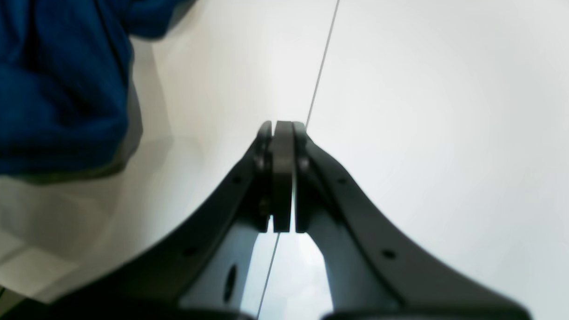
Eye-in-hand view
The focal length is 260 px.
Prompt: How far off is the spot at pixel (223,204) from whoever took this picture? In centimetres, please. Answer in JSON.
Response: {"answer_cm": 7.3}

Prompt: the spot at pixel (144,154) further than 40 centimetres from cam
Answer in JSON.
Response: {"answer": false}

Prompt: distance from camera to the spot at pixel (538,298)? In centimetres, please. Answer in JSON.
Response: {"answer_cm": 22.4}

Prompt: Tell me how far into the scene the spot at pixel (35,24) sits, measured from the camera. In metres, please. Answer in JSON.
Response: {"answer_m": 0.151}

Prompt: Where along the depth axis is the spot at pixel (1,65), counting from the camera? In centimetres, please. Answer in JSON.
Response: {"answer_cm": 13.9}

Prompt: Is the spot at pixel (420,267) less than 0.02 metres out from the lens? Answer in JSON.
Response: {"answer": false}

